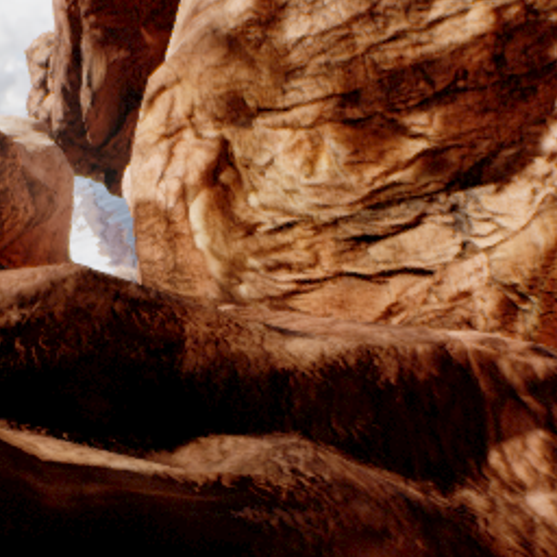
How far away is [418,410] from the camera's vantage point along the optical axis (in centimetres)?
628

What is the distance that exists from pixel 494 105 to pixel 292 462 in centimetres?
2353

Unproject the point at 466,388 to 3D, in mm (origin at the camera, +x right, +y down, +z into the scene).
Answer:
(1684, 1061, 6666)

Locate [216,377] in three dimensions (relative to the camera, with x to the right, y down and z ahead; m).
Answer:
(-0.53, 0.85, 5.77)

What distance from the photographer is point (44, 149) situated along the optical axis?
48.3m

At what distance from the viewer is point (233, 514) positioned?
3648 mm

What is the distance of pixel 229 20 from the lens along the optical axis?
28.7 meters

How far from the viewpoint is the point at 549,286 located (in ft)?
78.8

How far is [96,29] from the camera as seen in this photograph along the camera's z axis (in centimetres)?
4787

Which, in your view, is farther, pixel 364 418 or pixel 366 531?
pixel 364 418

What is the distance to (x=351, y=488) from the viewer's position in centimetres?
453

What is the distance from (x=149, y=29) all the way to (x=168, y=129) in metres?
20.9

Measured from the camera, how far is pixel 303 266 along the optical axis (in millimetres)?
26553

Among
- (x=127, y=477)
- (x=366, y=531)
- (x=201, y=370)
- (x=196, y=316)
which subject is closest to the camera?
(x=127, y=477)

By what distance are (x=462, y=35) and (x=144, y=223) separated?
12984 millimetres

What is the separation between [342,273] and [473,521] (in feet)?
68.8

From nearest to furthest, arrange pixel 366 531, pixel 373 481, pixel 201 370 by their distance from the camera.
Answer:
1. pixel 366 531
2. pixel 373 481
3. pixel 201 370

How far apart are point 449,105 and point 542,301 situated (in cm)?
731

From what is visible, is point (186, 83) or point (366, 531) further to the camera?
point (186, 83)

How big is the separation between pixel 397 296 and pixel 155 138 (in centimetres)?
1181

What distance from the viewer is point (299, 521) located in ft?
12.8

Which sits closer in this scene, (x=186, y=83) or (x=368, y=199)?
(x=368, y=199)

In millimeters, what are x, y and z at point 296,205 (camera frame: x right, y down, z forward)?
(486, -2402, 26852)
